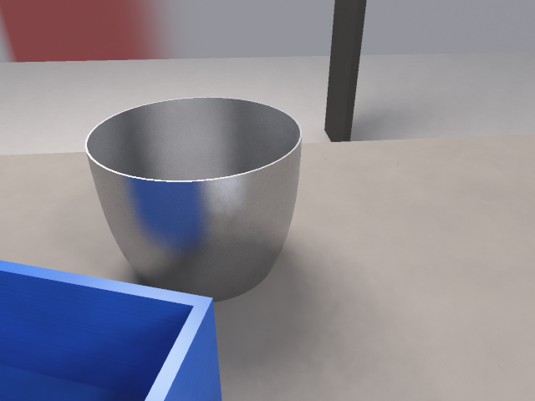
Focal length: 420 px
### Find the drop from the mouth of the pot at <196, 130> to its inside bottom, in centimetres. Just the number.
13

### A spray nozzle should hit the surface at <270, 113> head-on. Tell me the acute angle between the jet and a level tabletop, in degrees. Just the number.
0

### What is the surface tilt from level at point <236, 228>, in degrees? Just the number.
86

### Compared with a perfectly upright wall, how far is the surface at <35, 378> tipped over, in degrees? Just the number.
90

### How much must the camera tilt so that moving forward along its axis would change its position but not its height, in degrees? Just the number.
32

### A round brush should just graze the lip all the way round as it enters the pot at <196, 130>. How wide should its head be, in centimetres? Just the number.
17

